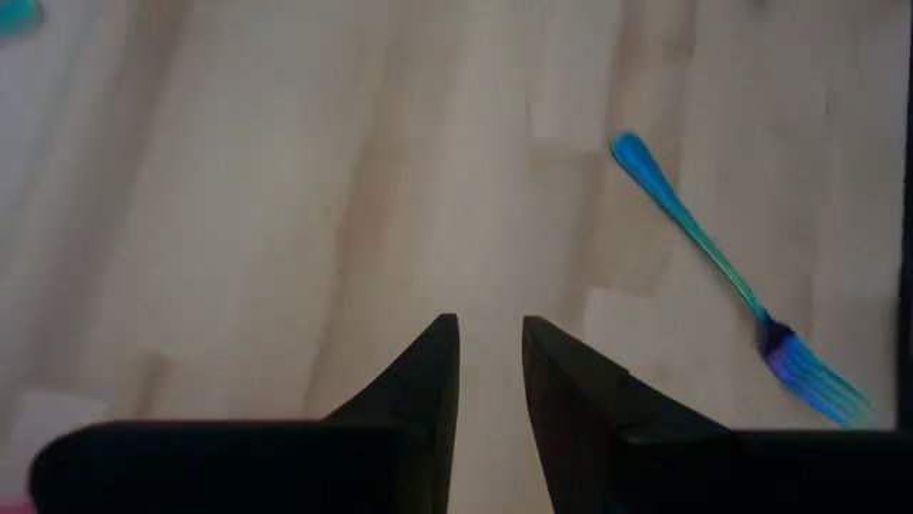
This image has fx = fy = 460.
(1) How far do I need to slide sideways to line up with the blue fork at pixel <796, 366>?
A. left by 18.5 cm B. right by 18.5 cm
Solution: B.
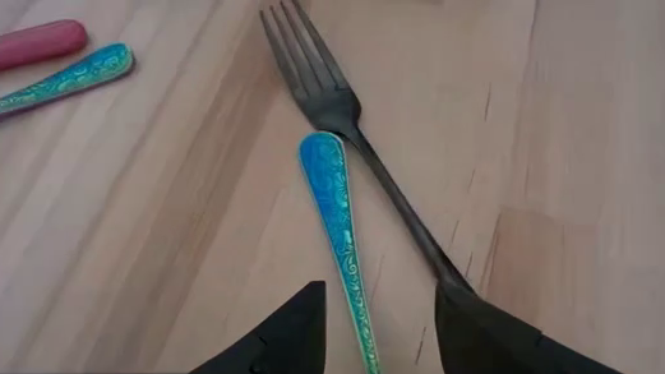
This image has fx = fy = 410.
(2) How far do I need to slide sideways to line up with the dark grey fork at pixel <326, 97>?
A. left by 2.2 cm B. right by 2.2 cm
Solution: A.
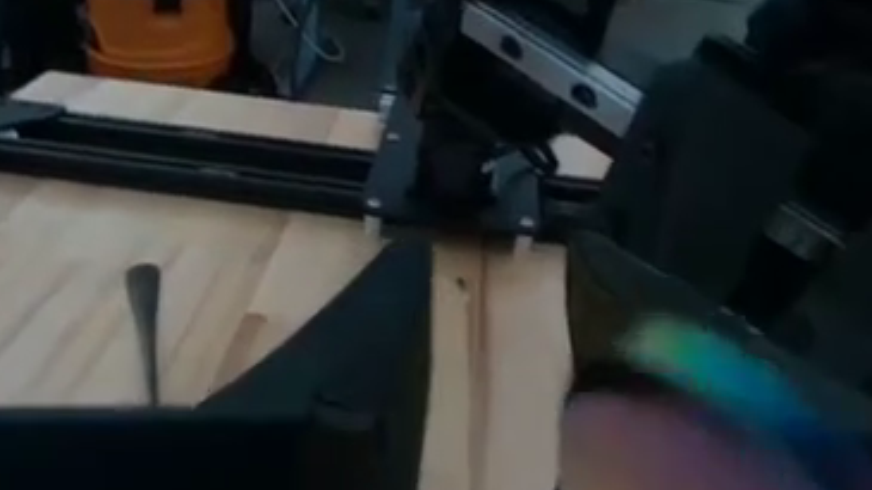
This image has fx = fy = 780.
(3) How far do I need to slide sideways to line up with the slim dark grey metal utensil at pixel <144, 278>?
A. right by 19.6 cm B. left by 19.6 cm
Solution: B.
